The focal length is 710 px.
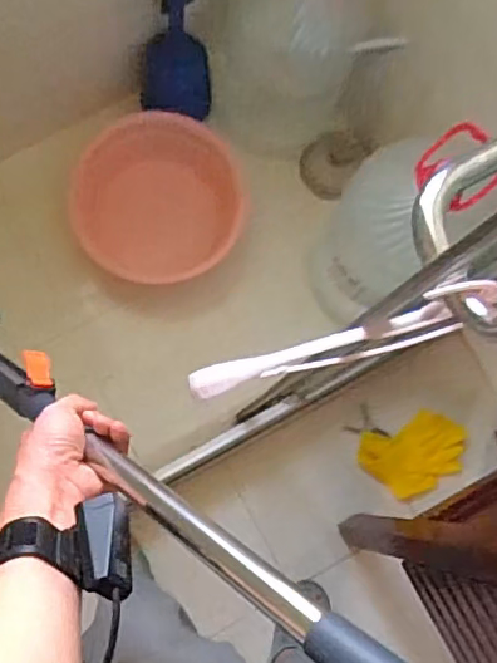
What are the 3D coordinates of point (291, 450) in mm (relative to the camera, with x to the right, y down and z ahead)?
(92, 253, 1501)

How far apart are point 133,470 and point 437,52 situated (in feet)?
3.727

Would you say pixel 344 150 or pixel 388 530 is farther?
pixel 344 150

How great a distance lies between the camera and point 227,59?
144.5 cm

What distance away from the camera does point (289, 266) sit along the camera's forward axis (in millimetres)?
1602

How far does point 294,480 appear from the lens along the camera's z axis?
4.937 feet

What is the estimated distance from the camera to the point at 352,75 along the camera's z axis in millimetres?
1481

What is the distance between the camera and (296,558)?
150.6cm

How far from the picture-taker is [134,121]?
4.824 ft

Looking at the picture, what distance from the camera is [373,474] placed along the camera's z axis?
1476 mm

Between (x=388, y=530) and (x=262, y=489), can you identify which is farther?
(x=262, y=489)

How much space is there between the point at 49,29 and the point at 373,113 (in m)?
0.637

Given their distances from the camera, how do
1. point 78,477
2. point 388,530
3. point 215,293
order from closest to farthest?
point 78,477
point 388,530
point 215,293

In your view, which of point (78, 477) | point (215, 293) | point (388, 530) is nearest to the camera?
point (78, 477)

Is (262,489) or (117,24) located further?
(262,489)

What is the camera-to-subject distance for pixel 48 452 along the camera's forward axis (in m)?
0.524

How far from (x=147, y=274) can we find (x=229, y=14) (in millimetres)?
511

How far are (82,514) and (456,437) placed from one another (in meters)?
1.128

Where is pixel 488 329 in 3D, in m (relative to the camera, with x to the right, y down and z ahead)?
(0.169, 0.000, 0.520)

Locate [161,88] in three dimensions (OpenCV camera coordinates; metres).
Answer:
(-0.173, -0.468, 1.458)

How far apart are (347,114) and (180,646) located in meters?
1.148

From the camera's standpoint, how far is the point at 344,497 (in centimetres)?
149.3

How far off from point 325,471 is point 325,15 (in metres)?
0.844
